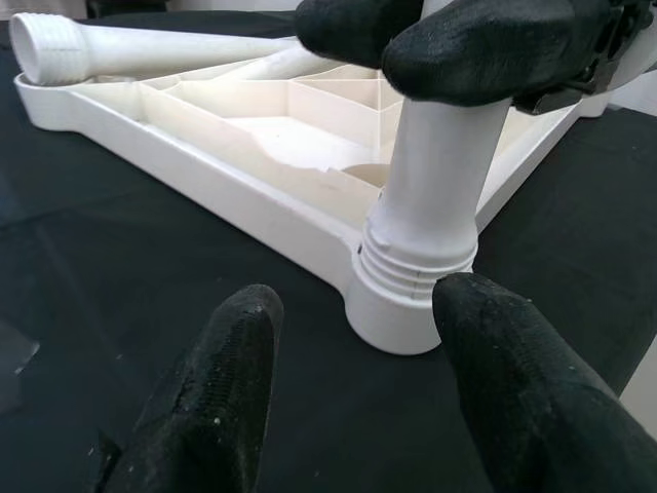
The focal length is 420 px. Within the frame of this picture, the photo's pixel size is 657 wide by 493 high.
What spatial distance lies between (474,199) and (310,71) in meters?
0.343

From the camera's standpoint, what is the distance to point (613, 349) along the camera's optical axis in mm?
219

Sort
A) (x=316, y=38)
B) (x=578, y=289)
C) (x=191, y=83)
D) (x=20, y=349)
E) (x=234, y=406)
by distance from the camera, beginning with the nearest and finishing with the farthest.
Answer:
1. (x=234, y=406)
2. (x=316, y=38)
3. (x=20, y=349)
4. (x=578, y=289)
5. (x=191, y=83)

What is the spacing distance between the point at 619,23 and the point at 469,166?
61mm

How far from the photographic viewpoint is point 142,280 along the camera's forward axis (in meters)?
0.220

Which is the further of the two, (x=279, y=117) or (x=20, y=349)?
(x=279, y=117)

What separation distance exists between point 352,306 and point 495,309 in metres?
0.123

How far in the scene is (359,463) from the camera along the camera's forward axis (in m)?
0.153

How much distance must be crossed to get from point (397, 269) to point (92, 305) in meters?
0.149

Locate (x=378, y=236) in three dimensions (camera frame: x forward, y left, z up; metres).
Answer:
(0.168, -0.019, 0.004)

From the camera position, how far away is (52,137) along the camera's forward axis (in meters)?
0.336

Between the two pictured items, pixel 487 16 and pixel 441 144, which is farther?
pixel 441 144

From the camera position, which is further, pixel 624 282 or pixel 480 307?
pixel 624 282

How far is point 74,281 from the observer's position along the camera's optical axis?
0.703 feet

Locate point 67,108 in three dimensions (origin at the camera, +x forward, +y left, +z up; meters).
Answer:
(0.340, 0.216, 0.113)

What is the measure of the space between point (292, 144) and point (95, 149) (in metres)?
0.156

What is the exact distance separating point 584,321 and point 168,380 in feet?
0.777

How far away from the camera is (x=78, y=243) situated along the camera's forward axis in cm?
23.8

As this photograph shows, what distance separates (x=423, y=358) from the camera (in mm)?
193

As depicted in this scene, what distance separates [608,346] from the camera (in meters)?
0.220

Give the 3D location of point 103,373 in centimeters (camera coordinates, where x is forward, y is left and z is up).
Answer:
(17.4, 9.5, -5.3)

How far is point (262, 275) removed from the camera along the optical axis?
9.00 inches

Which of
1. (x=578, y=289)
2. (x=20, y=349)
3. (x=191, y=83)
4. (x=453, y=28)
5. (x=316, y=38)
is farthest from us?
(x=191, y=83)
